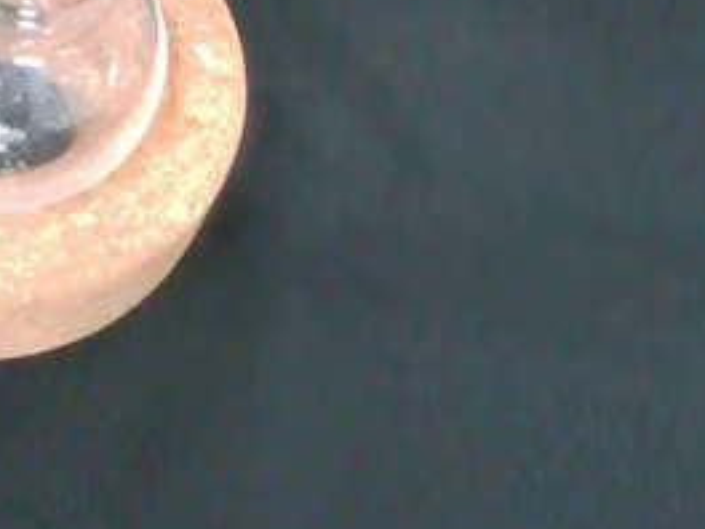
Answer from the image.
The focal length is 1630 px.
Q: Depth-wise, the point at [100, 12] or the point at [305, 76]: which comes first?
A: point at [100, 12]
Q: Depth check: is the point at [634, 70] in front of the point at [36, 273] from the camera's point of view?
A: No
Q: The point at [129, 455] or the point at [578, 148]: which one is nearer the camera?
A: point at [129, 455]
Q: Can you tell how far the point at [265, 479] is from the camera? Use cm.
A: 27.8
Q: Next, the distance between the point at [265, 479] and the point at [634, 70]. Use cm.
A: 11.5
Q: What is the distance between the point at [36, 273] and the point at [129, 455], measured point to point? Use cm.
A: 3.9
